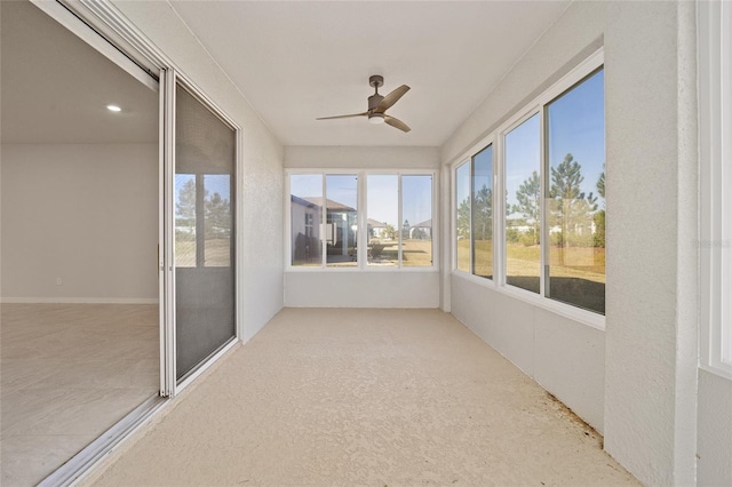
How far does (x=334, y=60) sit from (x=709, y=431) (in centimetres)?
332

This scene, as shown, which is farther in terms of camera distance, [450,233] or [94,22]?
[450,233]

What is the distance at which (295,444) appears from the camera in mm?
1775

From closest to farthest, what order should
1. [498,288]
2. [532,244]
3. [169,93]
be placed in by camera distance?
[169,93] < [532,244] < [498,288]

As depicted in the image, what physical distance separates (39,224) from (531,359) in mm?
7726

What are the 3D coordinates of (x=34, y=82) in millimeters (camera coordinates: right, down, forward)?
(-3500, -1699, 3270)

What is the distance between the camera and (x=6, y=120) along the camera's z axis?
4348mm

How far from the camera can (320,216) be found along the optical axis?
5.39 m

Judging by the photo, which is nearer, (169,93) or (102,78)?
(169,93)

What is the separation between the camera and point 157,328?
3.95 m

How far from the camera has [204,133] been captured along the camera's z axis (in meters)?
2.74

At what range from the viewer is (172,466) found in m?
1.59

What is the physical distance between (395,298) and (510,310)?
2.51m

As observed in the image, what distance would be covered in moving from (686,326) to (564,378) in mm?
1054

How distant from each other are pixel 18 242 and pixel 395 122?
22.1ft

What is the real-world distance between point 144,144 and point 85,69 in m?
2.73

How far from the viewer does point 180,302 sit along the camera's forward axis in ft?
7.69

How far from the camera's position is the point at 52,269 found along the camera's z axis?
5402 millimetres

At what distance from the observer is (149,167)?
216 inches

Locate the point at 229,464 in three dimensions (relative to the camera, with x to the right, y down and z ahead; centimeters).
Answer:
(-71, 116, 162)

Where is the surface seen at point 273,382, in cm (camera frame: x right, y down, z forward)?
(-76, 114, 254)

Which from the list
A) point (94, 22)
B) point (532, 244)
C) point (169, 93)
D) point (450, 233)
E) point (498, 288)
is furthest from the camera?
point (450, 233)

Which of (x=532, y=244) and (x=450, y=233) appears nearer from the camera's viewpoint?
(x=532, y=244)
